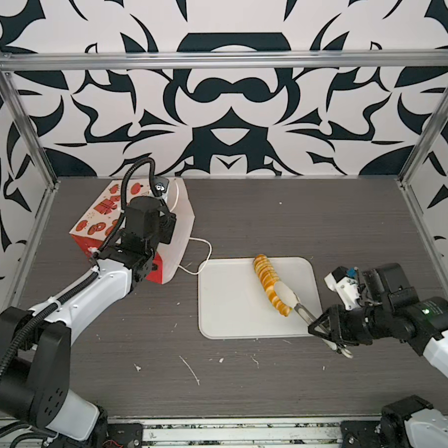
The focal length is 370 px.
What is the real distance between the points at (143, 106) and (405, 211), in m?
0.871
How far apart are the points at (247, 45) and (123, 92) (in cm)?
35.8
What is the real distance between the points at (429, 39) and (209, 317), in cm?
88.3
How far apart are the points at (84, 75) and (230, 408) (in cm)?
89.7
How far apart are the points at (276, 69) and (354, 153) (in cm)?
39.9
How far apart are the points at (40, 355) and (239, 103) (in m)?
0.844
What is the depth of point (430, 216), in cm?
117.7
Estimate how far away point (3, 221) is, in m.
1.013
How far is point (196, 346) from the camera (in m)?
0.888
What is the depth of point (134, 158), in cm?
119.5
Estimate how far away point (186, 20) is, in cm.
89.3
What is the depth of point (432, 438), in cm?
58.9
